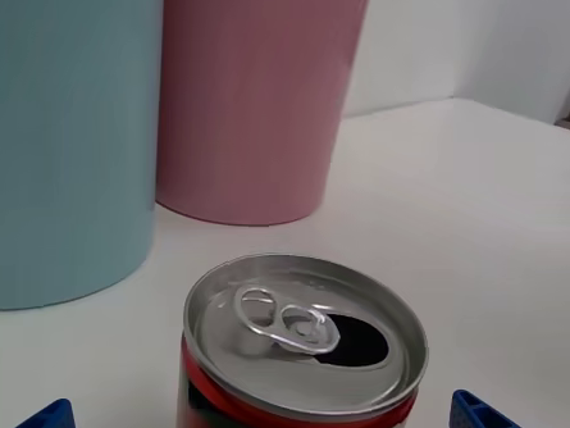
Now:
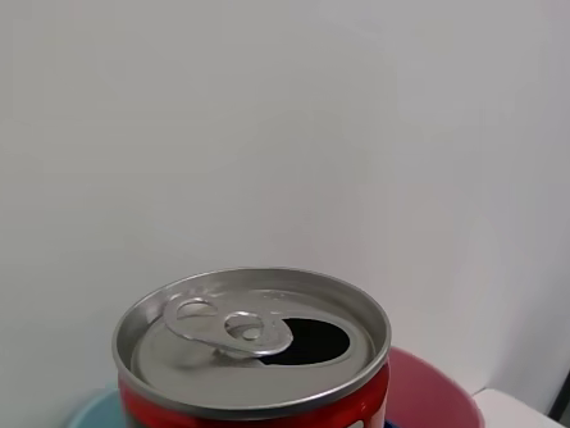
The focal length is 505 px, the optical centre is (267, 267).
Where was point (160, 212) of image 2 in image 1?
out of view
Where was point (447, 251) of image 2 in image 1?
out of view
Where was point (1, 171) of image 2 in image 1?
out of view
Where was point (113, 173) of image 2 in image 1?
out of view
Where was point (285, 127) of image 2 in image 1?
out of view
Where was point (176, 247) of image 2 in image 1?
out of view
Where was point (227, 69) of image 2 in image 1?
out of view
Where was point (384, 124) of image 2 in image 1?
out of view
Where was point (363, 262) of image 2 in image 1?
out of view
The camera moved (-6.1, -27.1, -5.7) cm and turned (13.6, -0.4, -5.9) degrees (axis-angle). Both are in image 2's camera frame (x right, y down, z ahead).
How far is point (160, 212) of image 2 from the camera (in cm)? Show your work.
Match in image 1: out of view, so can't triangulate
Depth by eye ≈ 30.3 cm
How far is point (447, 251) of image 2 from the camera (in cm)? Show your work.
Match in image 1: out of view, so can't triangulate
Depth by eye ≈ 57.6 cm
